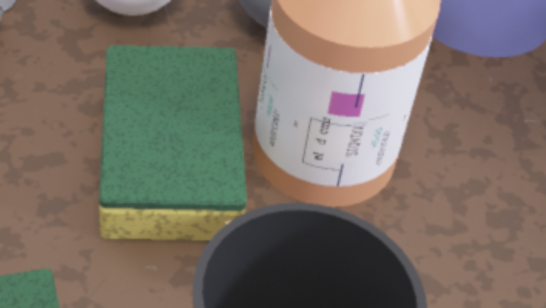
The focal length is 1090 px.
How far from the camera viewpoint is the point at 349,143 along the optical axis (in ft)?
1.545

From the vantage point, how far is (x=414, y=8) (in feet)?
1.419

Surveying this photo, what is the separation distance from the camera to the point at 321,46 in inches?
17.02

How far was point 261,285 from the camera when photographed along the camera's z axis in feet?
1.247

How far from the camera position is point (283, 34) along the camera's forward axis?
1.461 feet

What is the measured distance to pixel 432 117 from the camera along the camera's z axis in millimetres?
547

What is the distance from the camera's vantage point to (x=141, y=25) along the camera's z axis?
570 millimetres
